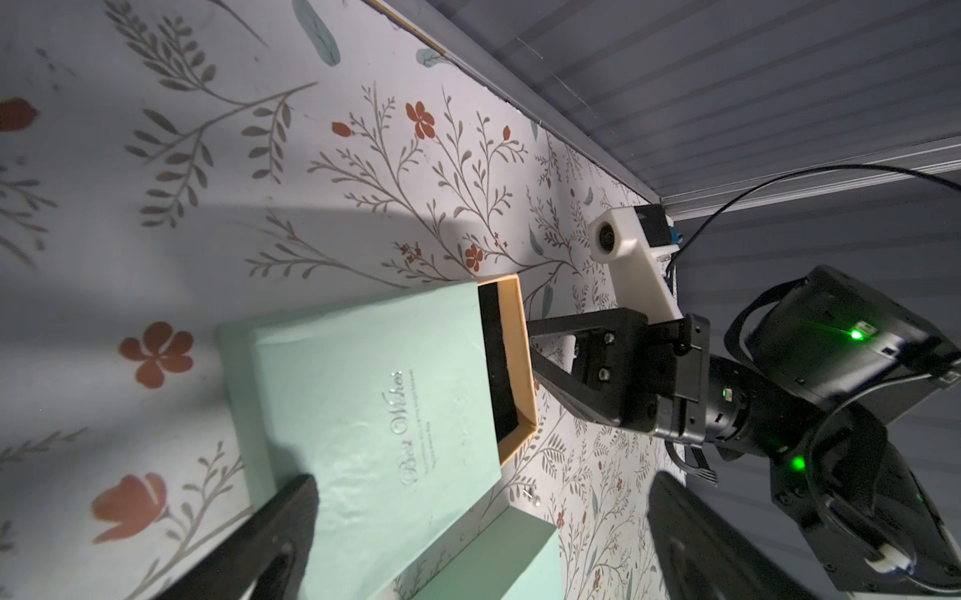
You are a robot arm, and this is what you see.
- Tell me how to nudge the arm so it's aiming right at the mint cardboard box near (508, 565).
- right 15 mm and down 109 mm
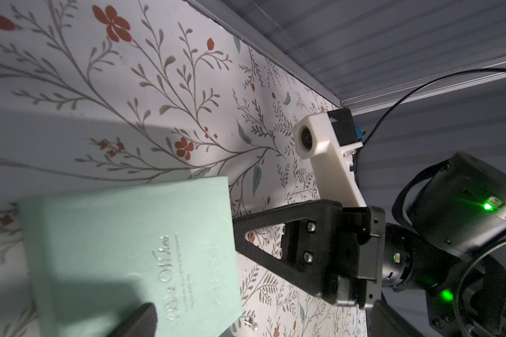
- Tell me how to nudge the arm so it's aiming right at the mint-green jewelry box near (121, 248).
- left 59 mm and up 27 mm
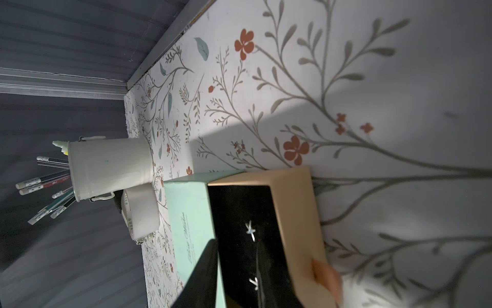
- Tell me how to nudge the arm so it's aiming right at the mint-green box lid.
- left 28 mm and up 3 mm
